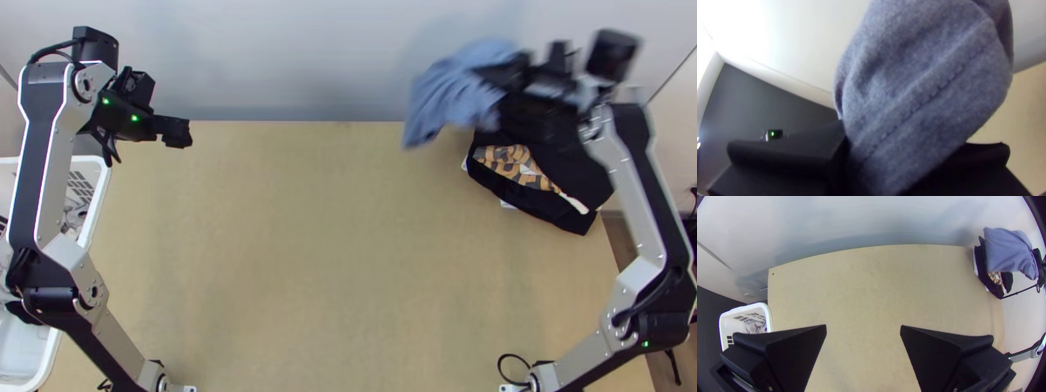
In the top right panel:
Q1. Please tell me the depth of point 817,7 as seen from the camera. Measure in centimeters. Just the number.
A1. 46.7

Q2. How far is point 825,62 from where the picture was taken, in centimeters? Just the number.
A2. 81.8

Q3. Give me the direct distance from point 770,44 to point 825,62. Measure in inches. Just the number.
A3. 11.8

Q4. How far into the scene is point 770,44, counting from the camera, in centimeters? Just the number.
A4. 77.3

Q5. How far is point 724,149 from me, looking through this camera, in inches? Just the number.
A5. 52.0

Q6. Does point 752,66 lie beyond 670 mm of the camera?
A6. yes

